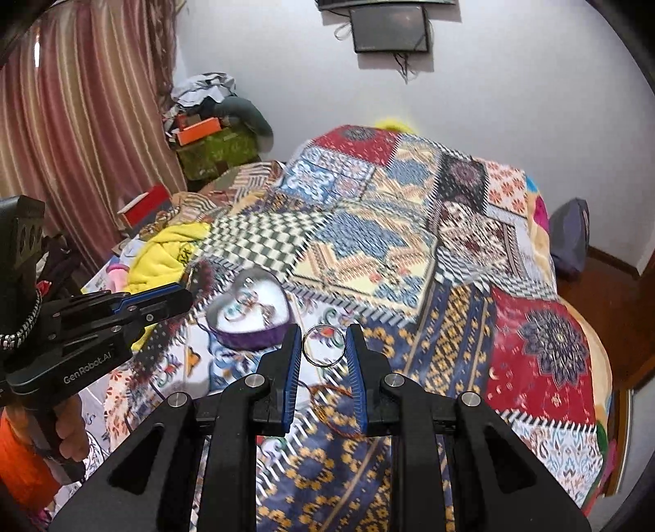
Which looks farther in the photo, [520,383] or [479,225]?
[479,225]

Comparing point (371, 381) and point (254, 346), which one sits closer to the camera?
point (371, 381)

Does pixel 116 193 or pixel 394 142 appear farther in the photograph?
pixel 116 193

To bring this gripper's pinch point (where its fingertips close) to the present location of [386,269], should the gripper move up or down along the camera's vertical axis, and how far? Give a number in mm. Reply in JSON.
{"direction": "up", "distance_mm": 38}

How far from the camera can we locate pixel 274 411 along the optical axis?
0.065 m

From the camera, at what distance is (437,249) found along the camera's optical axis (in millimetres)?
397

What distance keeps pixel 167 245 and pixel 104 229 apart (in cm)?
134.6

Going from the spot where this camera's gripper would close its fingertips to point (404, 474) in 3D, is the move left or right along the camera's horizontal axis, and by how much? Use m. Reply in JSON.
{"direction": "right", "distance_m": 0.018}

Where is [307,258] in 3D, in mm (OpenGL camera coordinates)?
(-17, 17, -344)

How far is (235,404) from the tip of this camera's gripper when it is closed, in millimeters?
71

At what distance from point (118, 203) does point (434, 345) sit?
1975 mm

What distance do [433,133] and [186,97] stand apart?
1.581 meters

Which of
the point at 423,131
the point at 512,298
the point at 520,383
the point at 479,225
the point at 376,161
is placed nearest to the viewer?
the point at 520,383

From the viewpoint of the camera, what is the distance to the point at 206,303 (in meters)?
0.321

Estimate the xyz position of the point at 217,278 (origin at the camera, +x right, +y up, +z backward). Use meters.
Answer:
(-0.151, -0.012, -0.353)

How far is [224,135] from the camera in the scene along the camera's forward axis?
55.69 inches

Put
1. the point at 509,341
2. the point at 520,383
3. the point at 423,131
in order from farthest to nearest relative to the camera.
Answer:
the point at 423,131 → the point at 509,341 → the point at 520,383

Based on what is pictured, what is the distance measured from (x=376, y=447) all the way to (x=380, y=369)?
164mm

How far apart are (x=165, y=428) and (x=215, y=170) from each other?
67.37 inches

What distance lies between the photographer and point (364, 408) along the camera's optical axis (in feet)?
0.228

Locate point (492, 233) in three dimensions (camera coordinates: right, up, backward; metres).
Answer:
(0.401, 0.086, -0.483)

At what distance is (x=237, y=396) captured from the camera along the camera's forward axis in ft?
0.218

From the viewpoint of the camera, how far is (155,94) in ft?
4.153

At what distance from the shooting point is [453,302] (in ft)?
0.833

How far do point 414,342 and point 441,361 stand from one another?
0.036 metres

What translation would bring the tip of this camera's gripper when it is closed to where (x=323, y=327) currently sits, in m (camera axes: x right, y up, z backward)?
(0.003, -0.029, -0.155)

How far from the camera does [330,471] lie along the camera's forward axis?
0.559ft
